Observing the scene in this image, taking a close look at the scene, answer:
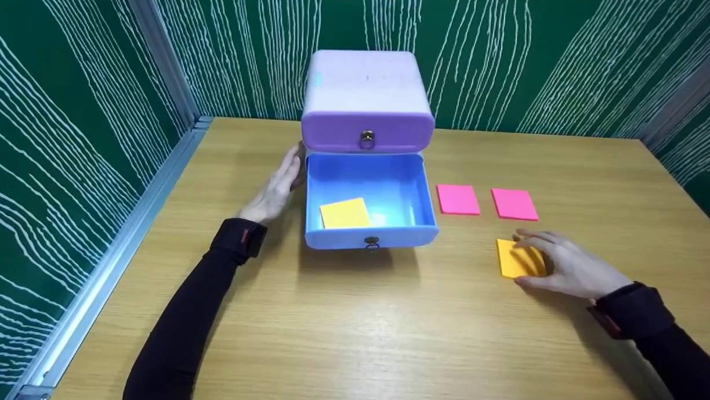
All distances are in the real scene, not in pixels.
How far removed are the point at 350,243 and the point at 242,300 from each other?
19.8 cm

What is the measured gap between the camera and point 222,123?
0.774m

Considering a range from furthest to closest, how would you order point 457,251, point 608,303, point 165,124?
point 165,124, point 457,251, point 608,303

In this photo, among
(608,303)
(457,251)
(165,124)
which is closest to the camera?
(608,303)

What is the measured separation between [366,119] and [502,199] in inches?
14.31

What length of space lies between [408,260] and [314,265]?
0.168 meters

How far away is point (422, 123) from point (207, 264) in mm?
370

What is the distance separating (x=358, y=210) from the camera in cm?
51.6

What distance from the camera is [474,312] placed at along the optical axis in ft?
1.596

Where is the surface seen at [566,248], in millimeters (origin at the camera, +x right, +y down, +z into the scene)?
(318, 73, 467)

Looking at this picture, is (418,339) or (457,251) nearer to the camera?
(418,339)

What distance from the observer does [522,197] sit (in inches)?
25.47

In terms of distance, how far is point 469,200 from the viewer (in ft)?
2.089

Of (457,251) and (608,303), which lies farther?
(457,251)

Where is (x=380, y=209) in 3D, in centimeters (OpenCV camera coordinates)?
(4.4, 1.6, 52.2)

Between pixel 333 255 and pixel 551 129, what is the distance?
0.681 metres

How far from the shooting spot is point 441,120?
822 millimetres

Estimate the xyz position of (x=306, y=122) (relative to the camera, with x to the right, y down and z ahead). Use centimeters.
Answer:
(-7.3, -11.6, 45.9)

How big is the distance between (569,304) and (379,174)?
37.4 cm

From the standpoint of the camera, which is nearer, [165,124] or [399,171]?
[399,171]

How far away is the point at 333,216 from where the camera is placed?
0.505 m

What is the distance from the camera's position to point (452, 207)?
624 mm

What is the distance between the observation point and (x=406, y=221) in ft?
1.669
